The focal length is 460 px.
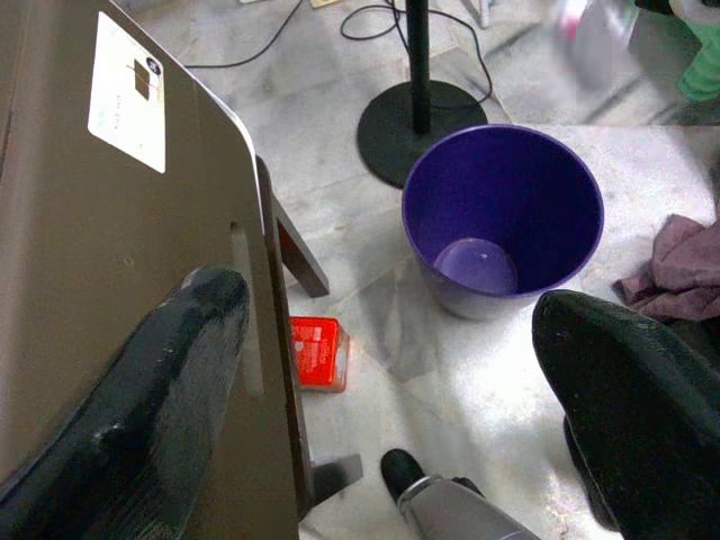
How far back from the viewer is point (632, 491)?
70mm

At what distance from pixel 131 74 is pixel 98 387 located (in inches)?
10.62

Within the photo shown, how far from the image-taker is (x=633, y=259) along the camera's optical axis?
0.84 meters

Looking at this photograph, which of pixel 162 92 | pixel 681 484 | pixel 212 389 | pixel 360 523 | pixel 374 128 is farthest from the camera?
pixel 374 128

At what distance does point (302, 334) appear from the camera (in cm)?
74.6

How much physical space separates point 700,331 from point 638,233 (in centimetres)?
27.4

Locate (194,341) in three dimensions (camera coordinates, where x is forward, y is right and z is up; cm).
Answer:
(7.0, -2.6, -1.1)

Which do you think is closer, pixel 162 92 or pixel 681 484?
pixel 681 484

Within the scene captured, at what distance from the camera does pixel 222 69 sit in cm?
112.1

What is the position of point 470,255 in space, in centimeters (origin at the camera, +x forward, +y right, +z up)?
(85.5, 20.3, 2.8)

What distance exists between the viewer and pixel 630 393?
7.1 centimetres

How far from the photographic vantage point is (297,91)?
1074 millimetres

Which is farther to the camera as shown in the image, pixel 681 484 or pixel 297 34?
pixel 297 34

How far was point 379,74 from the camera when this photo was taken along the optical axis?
1.07 m

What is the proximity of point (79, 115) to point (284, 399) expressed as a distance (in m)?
0.21

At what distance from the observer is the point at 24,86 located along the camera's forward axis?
0.21 meters

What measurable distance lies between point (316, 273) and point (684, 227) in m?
0.68

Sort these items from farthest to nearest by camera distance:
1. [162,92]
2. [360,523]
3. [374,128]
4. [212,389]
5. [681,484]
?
[374,128], [360,523], [162,92], [212,389], [681,484]

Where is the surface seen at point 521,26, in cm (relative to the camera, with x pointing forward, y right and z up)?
(106.5, 37.4, 57.4)

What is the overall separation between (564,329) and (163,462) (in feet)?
0.25

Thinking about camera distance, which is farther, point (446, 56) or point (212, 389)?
point (446, 56)

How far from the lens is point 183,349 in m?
0.07

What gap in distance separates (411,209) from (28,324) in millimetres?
522
